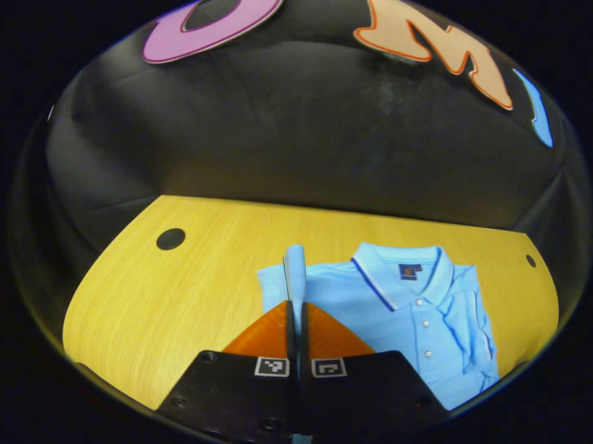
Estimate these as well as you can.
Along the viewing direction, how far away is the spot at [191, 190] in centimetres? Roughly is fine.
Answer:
35cm
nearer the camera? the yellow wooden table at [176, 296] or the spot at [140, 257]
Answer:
The yellow wooden table at [176, 296]
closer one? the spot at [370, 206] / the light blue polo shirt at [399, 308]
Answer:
The light blue polo shirt at [399, 308]
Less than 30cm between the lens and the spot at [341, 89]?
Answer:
Yes
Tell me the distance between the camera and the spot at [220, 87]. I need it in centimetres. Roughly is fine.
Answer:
20cm
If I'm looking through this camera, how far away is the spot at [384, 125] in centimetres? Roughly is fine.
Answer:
22cm
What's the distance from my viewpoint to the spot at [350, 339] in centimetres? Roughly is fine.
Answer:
8cm
